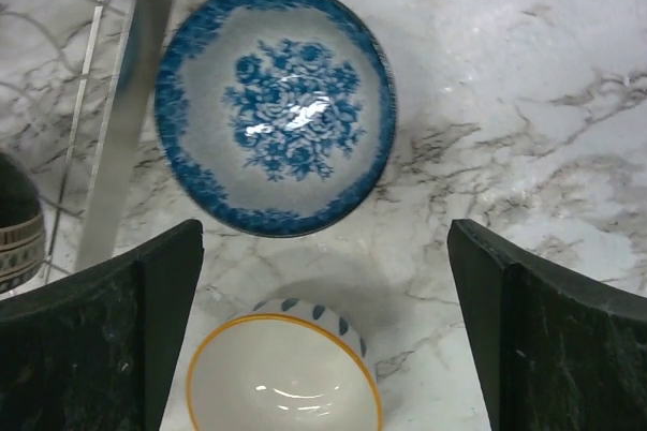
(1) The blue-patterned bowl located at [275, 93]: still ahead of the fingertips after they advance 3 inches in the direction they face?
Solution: yep
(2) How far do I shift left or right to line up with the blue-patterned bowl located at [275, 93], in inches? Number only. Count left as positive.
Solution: 1.3
